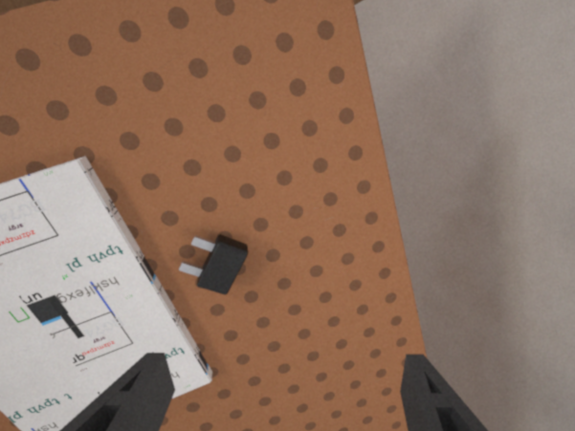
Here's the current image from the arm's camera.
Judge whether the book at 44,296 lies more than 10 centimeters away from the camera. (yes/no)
yes

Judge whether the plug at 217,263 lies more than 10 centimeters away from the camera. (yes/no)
yes

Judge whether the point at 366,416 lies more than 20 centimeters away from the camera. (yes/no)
yes

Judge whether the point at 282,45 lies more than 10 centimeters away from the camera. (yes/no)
yes

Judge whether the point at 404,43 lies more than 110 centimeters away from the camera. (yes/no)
no

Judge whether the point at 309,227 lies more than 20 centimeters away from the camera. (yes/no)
yes

